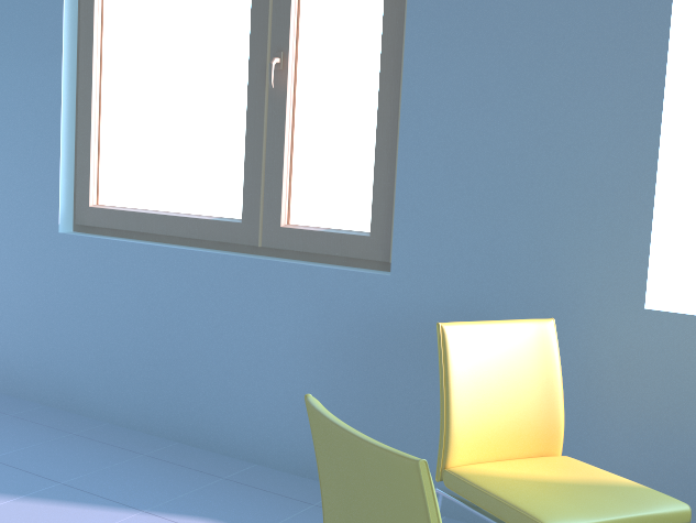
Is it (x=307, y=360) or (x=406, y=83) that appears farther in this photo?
(x=307, y=360)

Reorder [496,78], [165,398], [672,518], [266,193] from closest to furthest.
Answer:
1. [672,518]
2. [496,78]
3. [266,193]
4. [165,398]

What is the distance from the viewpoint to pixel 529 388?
2427 mm

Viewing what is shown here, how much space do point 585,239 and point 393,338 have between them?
0.67 metres

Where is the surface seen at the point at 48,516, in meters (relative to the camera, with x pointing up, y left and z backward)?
(-0.74, 0.86, -2.77)

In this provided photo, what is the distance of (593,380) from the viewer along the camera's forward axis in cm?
275

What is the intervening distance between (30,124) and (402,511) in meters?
2.94

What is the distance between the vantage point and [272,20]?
326 centimetres

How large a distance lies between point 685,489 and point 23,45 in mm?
2861

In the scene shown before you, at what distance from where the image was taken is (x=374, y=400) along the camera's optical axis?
3101 millimetres

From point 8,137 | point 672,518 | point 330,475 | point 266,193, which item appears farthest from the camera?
point 8,137

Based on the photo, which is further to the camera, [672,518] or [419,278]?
[419,278]

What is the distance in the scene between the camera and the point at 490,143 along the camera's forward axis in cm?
284

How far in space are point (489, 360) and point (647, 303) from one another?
1.82 feet

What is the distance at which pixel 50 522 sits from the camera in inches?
107

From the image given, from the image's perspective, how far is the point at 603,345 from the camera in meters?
2.73

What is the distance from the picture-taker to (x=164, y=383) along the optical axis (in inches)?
140

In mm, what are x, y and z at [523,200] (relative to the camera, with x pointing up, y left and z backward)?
(171, -494, -2807)

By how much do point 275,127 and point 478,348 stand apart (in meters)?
1.25

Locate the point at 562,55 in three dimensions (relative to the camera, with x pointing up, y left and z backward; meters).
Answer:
(0.56, -0.58, -2.72)

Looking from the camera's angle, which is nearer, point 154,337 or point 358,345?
point 358,345

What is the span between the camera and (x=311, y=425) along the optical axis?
1.58m

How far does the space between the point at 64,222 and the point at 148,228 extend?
0.43 meters
